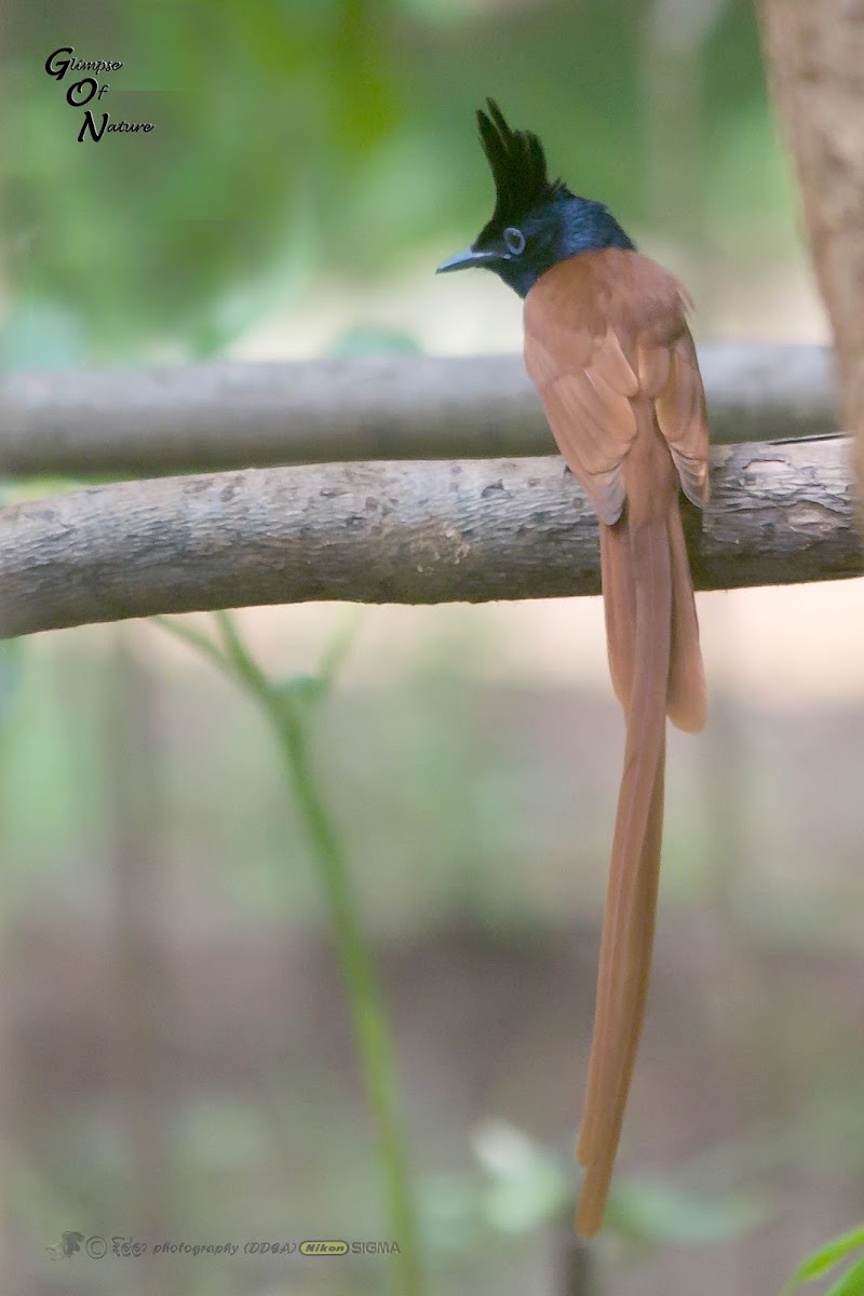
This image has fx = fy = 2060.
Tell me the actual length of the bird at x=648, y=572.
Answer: About 34.0 centimetres.
